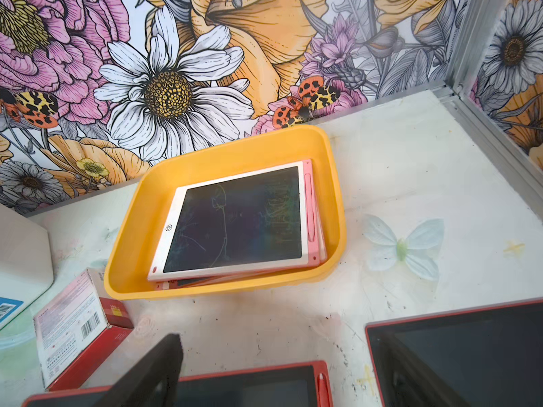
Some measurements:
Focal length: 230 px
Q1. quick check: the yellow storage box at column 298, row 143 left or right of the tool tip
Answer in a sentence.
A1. Relative to my fingers, the yellow storage box at column 298, row 143 is on my right.

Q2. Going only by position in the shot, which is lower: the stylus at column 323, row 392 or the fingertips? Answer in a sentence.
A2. The stylus at column 323, row 392 is lower in the shot.

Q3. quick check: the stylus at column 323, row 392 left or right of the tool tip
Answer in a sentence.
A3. Relative to my fingers, the stylus at column 323, row 392 is on my right.

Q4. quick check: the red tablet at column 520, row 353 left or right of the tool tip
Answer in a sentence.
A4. Relative to my fingers, the red tablet at column 520, row 353 is on my right.

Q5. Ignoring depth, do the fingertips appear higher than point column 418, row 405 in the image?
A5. Yes.

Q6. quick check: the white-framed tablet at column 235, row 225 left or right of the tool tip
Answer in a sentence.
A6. Relative to my fingers, the white-framed tablet at column 235, row 225 is on my left.

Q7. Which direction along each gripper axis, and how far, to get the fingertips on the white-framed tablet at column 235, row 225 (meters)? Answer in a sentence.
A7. The TCP reaches the white-framed tablet at column 235, row 225 after a tool-frame translation of 0.078 m to the left, 0.100 m down and 0.269 m forward.

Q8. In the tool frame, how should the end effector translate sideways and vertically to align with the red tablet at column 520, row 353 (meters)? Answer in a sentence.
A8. The sideways and vertical offset from the gripper's axis to the red tablet at column 520, row 353 is 0.245 m to the right and 0.137 m down.

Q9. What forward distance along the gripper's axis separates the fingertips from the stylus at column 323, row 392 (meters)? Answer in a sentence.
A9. The gripper's remaining advance to be level with the stylus at column 323, row 392 is 0.050 m.

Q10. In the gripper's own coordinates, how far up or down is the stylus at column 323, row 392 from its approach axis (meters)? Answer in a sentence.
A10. The up/down offset of the stylus at column 323, row 392 from the tool axis, in the end effector's frame, is 0.131 m down.

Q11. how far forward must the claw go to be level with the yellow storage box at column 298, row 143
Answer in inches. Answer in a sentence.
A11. For the fingertips to be even with the yellow storage box at column 298, row 143, the arm must advance 13.8 in.

